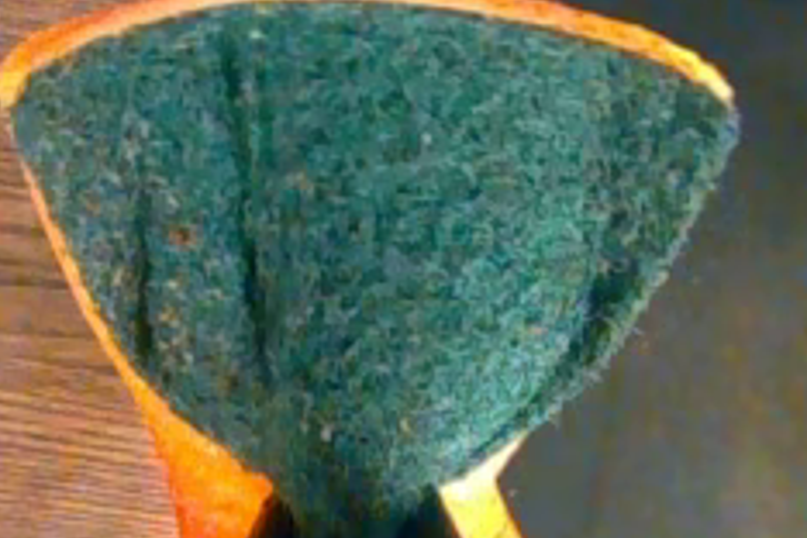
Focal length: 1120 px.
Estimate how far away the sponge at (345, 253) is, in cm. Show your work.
Actual span ≈ 5.3 cm
Edges: (103, 338), (732, 120)
Span in the image = √((732 - 103)² + (338 - 120)²) = 666 px
Depth = focal length × actual span / span in the image = 1120 × 5.3 / 666 = 8.9 cm
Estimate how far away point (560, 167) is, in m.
0.087
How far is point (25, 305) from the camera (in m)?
0.231
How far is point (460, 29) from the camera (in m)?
0.085
